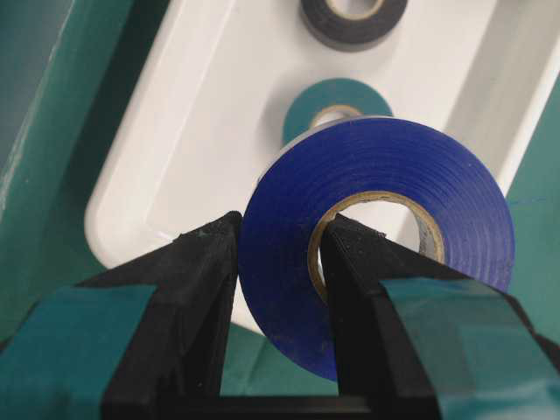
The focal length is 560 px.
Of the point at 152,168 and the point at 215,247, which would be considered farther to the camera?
the point at 152,168

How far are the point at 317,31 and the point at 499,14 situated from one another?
0.122 m

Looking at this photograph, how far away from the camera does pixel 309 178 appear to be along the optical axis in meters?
0.145

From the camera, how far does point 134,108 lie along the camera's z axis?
323 mm

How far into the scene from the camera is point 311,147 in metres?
0.143

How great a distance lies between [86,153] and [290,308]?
0.261 m

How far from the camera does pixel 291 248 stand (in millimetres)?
148

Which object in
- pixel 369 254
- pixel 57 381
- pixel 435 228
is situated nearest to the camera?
pixel 57 381

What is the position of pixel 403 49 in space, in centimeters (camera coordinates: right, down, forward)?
(8.6, -10.2, 36.3)

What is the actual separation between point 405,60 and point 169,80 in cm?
15.3

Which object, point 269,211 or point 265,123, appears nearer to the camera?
point 269,211

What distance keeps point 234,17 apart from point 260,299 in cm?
26.0

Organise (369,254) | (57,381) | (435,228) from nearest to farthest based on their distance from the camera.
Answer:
(57,381)
(369,254)
(435,228)

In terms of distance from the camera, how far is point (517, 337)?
80 millimetres

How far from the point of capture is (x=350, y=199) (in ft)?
0.475

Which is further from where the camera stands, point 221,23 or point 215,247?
point 221,23

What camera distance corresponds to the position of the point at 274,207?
14.6 cm

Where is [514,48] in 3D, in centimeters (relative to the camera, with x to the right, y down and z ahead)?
(15.6, -10.1, 35.5)

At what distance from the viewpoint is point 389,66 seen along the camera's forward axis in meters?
0.363

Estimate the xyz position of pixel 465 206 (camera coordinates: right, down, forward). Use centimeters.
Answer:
(4.9, 0.0, 14.2)

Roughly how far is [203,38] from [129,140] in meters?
0.085

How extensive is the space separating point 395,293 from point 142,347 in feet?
0.145

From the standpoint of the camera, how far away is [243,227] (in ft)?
0.484
